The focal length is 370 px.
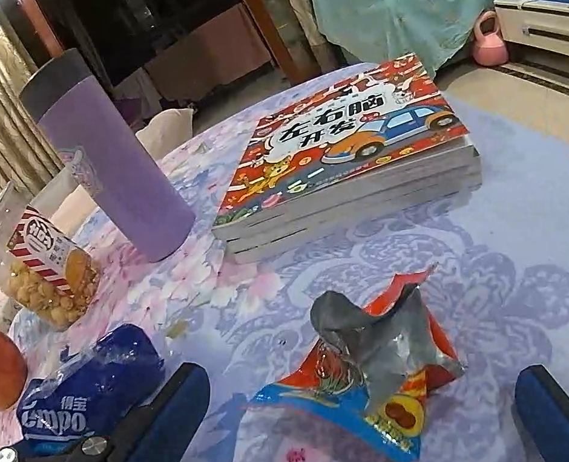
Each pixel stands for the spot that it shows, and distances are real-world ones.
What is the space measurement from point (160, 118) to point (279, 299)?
208.4cm

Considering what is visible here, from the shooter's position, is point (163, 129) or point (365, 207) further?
point (163, 129)

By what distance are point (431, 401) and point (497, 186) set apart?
0.121 meters

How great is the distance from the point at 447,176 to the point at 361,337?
11.6cm

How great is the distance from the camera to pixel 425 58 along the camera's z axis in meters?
1.399

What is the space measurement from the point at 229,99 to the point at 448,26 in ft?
7.637

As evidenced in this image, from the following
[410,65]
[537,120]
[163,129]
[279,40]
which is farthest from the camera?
[279,40]

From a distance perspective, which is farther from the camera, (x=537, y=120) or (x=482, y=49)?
(x=482, y=49)

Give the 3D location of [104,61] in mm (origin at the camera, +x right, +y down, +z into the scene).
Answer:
(-1817, -1628, 3052)

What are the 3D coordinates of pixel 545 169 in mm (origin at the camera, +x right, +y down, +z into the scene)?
(137, -36, 162)

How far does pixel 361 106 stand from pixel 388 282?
0.510 feet

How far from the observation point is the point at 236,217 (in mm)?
227

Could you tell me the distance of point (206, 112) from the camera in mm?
3298

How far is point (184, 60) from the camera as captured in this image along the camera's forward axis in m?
3.322

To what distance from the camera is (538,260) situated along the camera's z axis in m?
0.126

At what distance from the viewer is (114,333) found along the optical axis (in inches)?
7.45

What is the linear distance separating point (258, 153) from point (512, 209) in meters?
0.194

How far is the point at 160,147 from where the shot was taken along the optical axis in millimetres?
1710

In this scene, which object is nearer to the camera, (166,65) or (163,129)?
(163,129)

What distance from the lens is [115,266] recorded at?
371 millimetres

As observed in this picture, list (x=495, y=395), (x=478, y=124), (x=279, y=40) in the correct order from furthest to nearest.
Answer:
(x=279, y=40)
(x=478, y=124)
(x=495, y=395)

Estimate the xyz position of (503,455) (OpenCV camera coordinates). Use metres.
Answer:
(0.063, 0.067, 0.082)

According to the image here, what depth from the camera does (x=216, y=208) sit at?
1.075 ft
